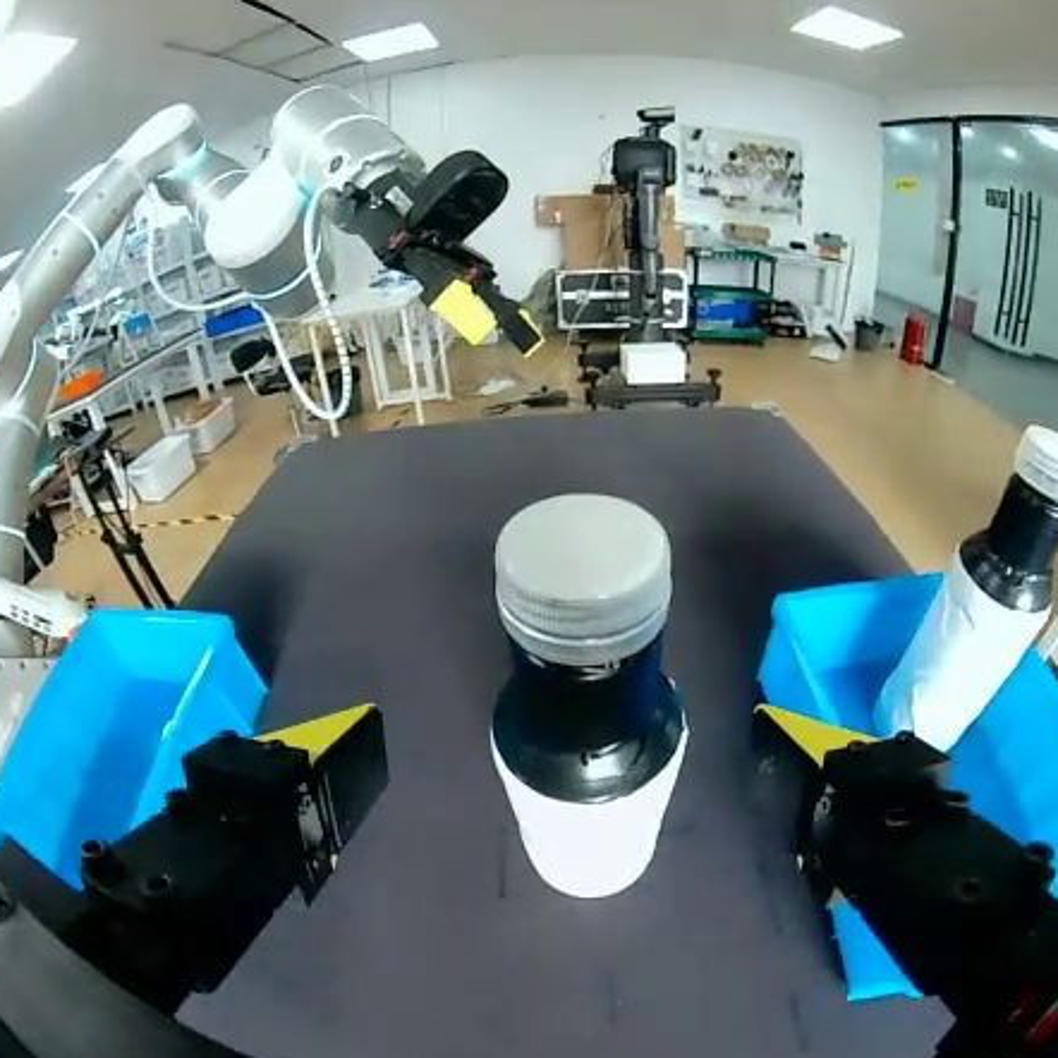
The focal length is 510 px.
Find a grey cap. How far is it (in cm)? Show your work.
Pixel: (582, 558)
Edge pixels: (496, 580), (669, 580)
Apparent size = 669 - 496 = 173 px
Actual size ≈ 3.6 cm
Depth = focal length · actual size / apparent size = 510 · 3.6 / 173 = 10.6 cm
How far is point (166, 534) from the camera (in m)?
1.762
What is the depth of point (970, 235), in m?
2.479
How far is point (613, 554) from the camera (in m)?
0.108
